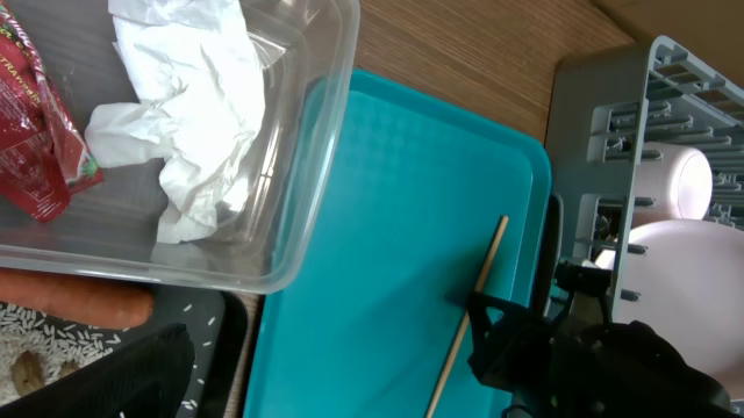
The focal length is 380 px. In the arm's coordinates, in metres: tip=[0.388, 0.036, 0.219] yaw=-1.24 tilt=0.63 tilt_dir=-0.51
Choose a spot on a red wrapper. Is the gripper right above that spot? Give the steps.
Red wrapper: pixel (48, 163)
Where the gripper would land: (234, 238)
Offset right in the image ~ -0.105 m
Offset up in the image ~ 0.053 m
Image right, in the arm's axes = (cos(yaw), sin(yaw)) = (cos(-1.24), sin(-1.24)) = (0.325, -0.946)
Image up, in the arm's axes = (-sin(yaw), cos(yaw)) = (0.946, 0.325)
Move = offset right * image right + offset up * image up = -0.105 * (0.325, -0.946) + 0.053 * (0.946, 0.325) = (0.016, 0.117) m
Target = tip + move = (0.388, 0.036) + (0.016, 0.117) = (0.404, 0.153) m
Length of the move = sqrt(0.016**2 + 0.117**2) = 0.118 m
Lined up (within 0.02 m)? 0.118 >= 0.02, so no
